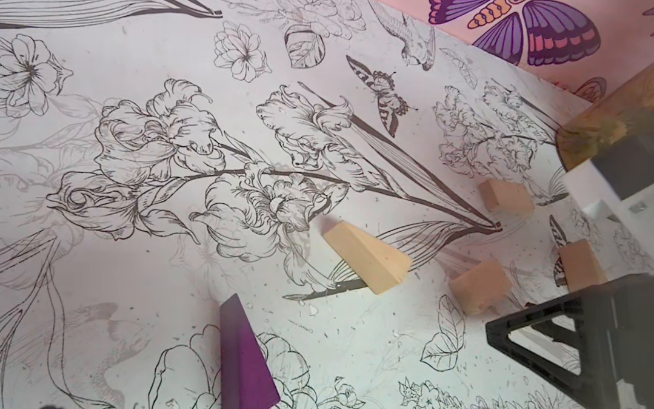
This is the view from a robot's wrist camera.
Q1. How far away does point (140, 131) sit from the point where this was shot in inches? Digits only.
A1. 10.7

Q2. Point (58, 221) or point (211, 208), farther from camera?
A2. point (211, 208)

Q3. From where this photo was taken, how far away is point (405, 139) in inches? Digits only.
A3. 17.1

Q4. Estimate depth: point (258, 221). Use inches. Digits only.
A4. 11.5

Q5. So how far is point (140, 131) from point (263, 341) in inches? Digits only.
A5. 6.3

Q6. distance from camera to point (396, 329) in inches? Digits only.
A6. 12.6

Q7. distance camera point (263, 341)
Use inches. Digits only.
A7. 10.1

